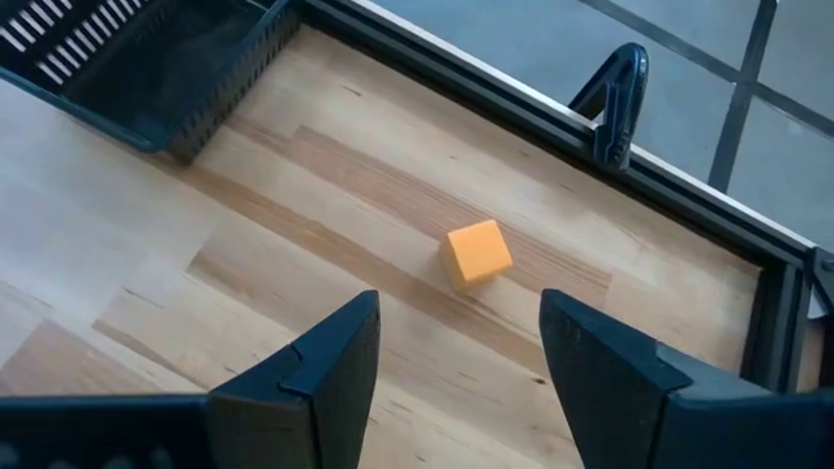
For a two-finger grasp, how wide is the small orange cuboid block at pixel column 473, row 248? Tell me briefly.
Somewhere near 0.036 metres.
how far apart the small orange cuboid block at pixel column 473, row 248 and the black slotted plastic bin at pixel column 149, row 65
Answer in a sentence.
I get 0.238 metres.
I'd like the distance from the camera to the small orange cuboid block at pixel column 473, row 248. Tell me briefly.
Approximately 0.238 metres.
